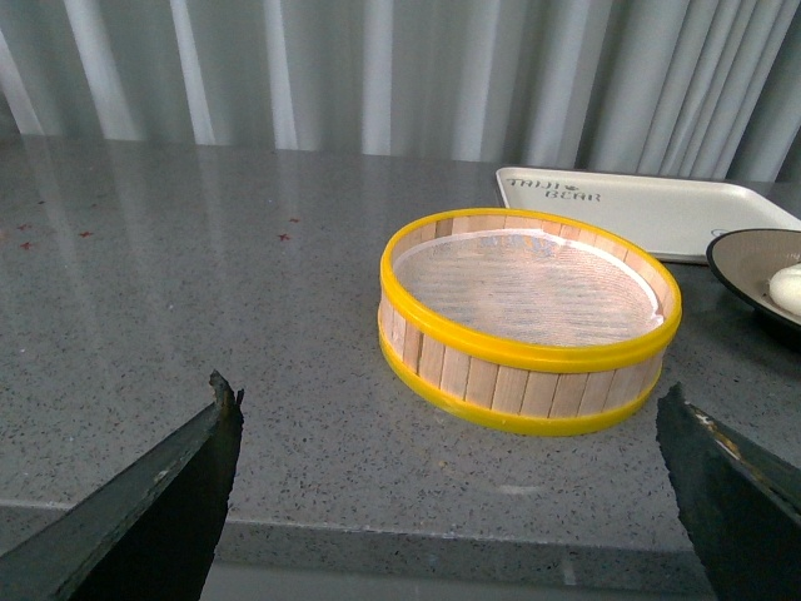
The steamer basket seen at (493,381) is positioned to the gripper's right.
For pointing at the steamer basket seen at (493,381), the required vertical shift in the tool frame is down.
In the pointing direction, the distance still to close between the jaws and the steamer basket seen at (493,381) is 16.1 cm.
